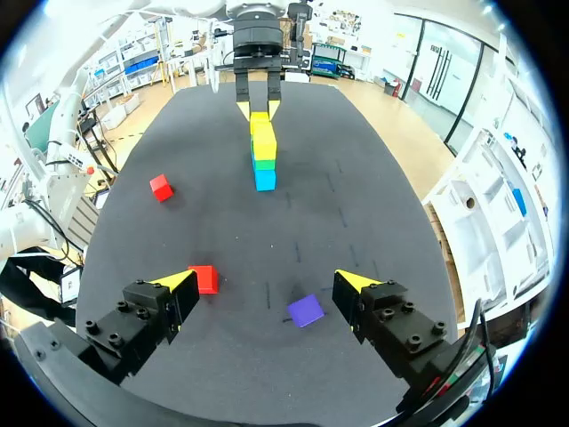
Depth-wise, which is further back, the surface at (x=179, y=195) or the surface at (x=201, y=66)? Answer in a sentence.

Looking at the surface at (x=179, y=195) and the surface at (x=201, y=66), the one further back is the surface at (x=201, y=66).

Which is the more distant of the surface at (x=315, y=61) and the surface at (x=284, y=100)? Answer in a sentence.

For the surface at (x=315, y=61) versus the surface at (x=284, y=100), the deeper object is the surface at (x=315, y=61).

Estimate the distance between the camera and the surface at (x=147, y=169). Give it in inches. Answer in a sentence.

Seen from the camera, the surface at (x=147, y=169) lies at a depth of 13 inches.

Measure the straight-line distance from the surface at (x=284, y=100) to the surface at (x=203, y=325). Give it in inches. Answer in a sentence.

The 3D distance between the surface at (x=284, y=100) and the surface at (x=203, y=325) comes to 24 inches.

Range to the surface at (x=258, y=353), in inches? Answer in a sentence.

The surface at (x=258, y=353) sits 7 inches from the camera.

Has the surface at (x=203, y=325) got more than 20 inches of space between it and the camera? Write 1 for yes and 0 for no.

0

